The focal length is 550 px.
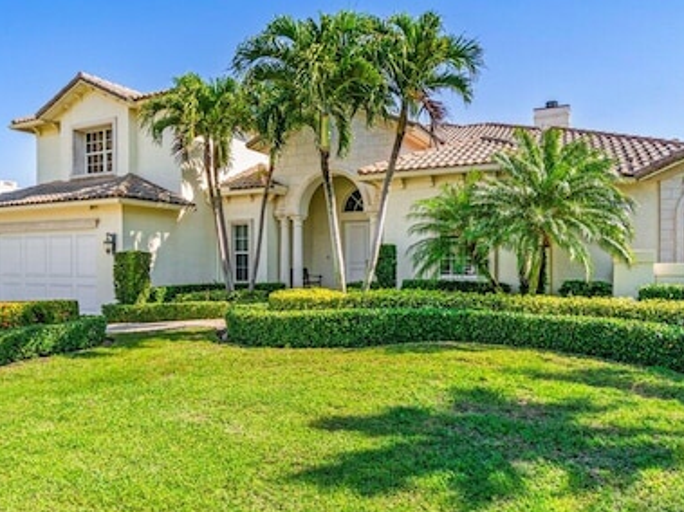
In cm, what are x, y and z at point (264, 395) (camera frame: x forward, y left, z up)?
(765, 106, -192)

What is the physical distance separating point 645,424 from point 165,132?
18.7 meters

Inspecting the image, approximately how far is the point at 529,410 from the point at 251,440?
3.27 m

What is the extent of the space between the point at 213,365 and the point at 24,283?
13.8m

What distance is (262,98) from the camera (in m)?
15.5

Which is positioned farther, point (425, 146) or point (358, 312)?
point (425, 146)

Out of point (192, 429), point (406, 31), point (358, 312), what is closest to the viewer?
point (192, 429)

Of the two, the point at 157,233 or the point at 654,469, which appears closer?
the point at 654,469

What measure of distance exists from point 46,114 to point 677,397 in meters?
23.0

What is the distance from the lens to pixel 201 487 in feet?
15.8

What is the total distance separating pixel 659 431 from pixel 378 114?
1055cm

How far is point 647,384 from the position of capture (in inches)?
292

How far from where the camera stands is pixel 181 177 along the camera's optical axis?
2020cm

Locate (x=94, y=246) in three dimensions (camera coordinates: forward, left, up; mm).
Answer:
(18813, 8146, 324)

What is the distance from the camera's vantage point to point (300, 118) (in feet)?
48.1

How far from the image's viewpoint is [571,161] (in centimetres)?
1243

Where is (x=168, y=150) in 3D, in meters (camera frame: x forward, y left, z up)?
(20.28, 6.17, 3.77)

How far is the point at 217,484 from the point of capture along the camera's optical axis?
192 inches

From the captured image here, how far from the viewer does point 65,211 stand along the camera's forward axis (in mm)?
19308

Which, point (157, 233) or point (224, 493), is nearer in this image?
point (224, 493)

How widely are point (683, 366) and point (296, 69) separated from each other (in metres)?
10.6

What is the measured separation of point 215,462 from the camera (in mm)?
5358

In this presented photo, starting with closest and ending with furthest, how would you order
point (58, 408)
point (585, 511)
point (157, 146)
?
1. point (585, 511)
2. point (58, 408)
3. point (157, 146)
